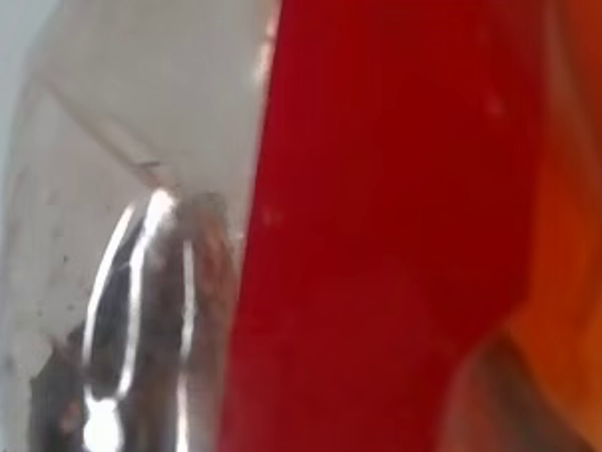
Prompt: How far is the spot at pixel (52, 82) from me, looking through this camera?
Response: About 20.6 cm.

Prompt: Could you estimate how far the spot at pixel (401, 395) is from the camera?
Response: About 7.5 cm.

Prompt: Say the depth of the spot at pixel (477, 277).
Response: About 19.7 cm.

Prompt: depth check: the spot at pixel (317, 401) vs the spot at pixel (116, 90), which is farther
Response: The spot at pixel (116, 90).

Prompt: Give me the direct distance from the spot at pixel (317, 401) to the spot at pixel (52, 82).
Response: About 15.6 cm.

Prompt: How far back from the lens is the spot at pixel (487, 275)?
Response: About 20.0 cm.

